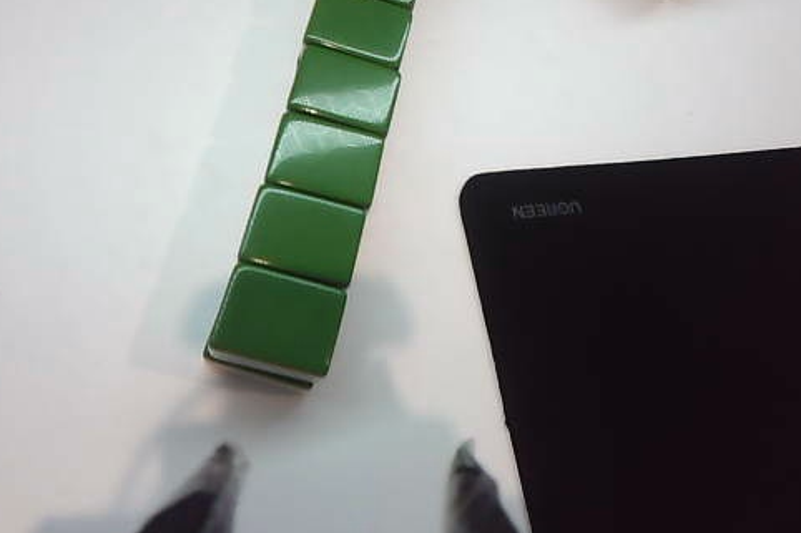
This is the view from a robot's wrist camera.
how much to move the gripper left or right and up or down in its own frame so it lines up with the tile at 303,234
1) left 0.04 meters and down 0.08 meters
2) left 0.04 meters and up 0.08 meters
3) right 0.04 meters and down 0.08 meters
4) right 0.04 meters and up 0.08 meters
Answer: 1
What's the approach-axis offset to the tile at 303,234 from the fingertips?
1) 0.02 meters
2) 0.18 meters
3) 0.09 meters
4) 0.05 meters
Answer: 2
